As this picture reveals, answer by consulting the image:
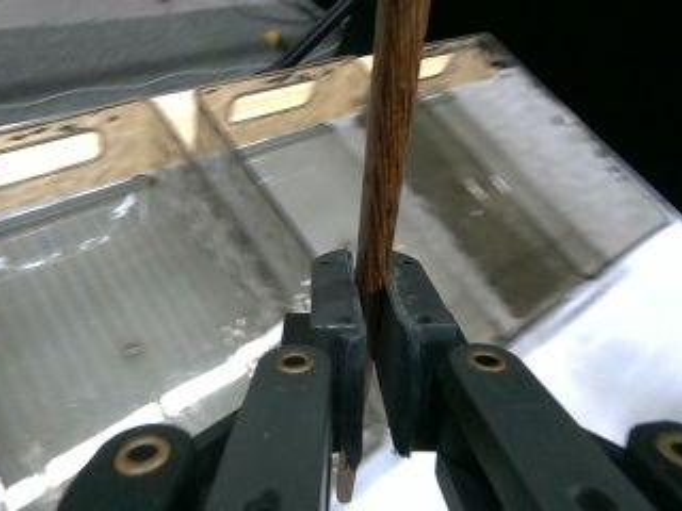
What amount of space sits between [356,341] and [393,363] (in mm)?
12

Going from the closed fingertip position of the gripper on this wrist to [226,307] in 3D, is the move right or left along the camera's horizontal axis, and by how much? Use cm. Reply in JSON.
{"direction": "left", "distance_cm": 8.5}

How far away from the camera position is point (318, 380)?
0.220 ft

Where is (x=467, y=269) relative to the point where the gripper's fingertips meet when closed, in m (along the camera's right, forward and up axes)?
(0.105, 0.294, -0.005)

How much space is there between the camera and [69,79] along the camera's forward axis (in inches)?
49.79

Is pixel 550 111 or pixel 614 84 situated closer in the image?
pixel 550 111

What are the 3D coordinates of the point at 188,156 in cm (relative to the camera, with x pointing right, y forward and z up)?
(-9.7, 29.1, 6.3)

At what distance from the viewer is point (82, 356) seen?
274mm

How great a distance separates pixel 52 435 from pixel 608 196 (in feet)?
1.60

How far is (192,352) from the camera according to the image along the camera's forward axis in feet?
0.97

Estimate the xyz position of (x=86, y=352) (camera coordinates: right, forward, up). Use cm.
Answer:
(-15.6, 27.6, -5.9)

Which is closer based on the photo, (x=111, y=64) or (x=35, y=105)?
(x=35, y=105)

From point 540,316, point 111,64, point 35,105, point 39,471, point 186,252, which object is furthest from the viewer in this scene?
point 111,64

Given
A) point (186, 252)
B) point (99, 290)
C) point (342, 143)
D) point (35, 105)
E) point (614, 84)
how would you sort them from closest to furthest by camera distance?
1. point (99, 290)
2. point (186, 252)
3. point (342, 143)
4. point (614, 84)
5. point (35, 105)

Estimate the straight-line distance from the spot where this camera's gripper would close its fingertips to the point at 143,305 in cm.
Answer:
23.5

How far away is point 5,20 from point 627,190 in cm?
162.6

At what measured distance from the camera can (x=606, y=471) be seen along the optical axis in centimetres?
4.9

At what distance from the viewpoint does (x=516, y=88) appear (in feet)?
1.60

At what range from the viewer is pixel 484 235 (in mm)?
436

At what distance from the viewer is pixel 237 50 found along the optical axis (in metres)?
1.55

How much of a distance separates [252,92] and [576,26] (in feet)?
2.92

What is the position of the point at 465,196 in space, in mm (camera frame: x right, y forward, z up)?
(122, 458, 57)

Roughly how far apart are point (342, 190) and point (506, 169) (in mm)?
202

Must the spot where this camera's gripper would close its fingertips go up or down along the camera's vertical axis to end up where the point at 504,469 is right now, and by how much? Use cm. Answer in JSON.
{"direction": "down", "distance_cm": 1.7}

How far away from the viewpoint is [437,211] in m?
0.43

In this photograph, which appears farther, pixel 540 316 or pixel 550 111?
pixel 550 111

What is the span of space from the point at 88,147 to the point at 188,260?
101mm
